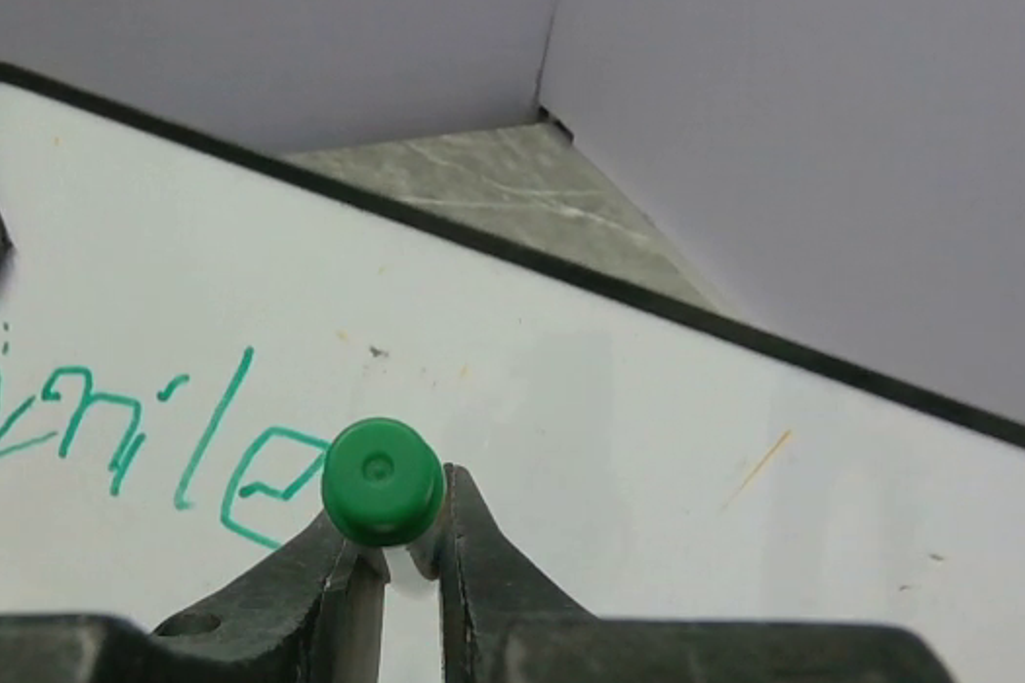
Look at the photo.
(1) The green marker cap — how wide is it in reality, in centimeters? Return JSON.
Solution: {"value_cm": 1.5}
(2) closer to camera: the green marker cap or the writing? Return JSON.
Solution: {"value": "green marker cap"}
